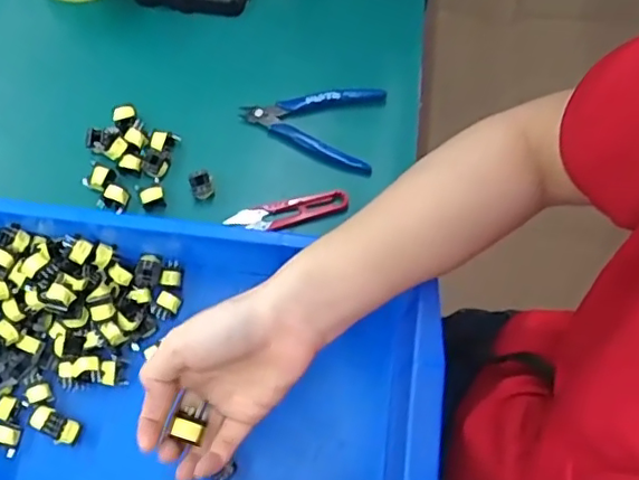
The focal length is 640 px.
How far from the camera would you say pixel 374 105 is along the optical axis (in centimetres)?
57.0

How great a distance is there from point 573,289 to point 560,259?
39mm

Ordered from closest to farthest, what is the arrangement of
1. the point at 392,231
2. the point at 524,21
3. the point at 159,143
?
the point at 392,231
the point at 159,143
the point at 524,21

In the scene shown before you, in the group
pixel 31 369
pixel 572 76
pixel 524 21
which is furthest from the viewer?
pixel 572 76

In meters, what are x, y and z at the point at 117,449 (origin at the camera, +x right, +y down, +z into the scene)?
(-0.153, 0.158, 0.468)

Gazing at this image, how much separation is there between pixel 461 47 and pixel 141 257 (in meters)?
1.307

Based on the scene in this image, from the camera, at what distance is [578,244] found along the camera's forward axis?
731 mm

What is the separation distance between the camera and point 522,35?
1.534m

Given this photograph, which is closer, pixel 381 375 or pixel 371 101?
pixel 381 375

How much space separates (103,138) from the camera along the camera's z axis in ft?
1.712

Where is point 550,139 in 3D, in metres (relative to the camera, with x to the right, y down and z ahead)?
(0.144, -0.063, 0.427)

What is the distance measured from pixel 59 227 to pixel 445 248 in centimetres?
27.0

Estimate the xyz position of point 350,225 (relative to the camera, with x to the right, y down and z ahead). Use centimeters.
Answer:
(1.8, -0.8, 39.6)

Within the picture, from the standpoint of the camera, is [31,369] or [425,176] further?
[31,369]

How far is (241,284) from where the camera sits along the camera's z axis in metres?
0.518

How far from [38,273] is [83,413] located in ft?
0.371

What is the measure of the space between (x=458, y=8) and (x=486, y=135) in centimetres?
114.7

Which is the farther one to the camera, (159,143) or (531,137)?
(159,143)

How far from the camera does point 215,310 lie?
35.4 centimetres

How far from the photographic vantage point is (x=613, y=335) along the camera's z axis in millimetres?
340

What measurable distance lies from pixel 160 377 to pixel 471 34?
1385mm

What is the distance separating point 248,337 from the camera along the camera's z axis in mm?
354

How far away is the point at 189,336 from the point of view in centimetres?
35.3
